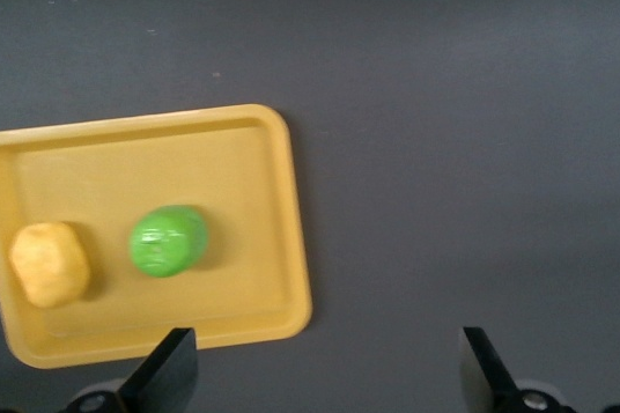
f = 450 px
To make the centring error on the tray at <97, 175> worse, should the camera be rotated right or left?
Options: left | right
right
If someone blew on the orange-yellow potato from the side facing the middle of the photo, which way would it drift in the image, left or right?
Options: left | right
left
